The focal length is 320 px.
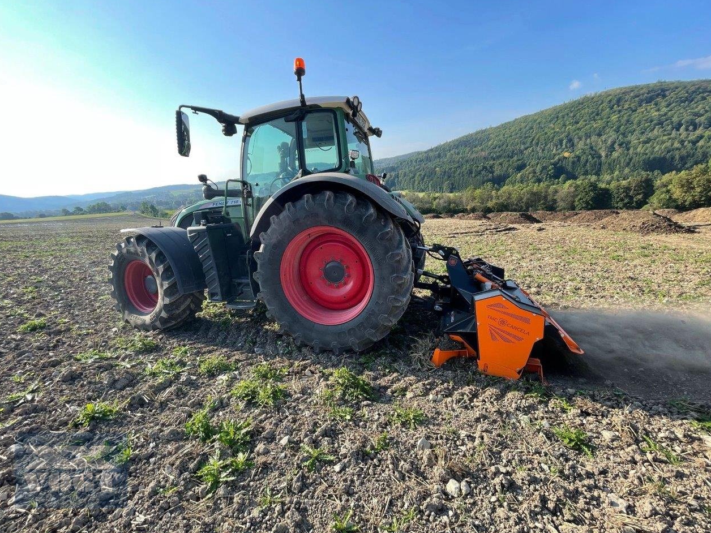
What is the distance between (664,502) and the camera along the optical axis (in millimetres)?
1634

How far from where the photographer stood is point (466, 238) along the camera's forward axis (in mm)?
13022

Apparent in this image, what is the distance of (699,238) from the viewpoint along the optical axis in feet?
32.6

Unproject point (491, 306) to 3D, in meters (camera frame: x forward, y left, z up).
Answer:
(2.59, -1.09, -0.32)

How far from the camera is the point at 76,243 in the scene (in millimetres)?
17104

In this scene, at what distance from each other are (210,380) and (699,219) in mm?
20290

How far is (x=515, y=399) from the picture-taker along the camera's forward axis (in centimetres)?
242

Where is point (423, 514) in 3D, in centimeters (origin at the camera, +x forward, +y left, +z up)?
(165, -35, -126)

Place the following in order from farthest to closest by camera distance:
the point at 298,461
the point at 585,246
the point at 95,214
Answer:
the point at 95,214, the point at 585,246, the point at 298,461

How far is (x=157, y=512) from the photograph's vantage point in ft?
5.63

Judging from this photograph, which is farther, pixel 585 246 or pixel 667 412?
pixel 585 246

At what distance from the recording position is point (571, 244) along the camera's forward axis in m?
9.77

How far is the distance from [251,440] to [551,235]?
13014 millimetres

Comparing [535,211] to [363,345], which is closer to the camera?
[363,345]

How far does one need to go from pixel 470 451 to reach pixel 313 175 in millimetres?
2591

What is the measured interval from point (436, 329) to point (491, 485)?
6.02 ft

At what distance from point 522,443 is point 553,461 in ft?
0.60

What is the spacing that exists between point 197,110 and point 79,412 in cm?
324

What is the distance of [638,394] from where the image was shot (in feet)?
8.27

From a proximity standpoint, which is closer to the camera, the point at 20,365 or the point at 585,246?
the point at 20,365

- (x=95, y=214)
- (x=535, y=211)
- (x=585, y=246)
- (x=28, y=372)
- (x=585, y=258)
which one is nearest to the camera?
(x=28, y=372)

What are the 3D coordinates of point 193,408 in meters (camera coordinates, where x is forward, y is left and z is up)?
(2.56, 1.28, -1.12)

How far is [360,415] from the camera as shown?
240cm
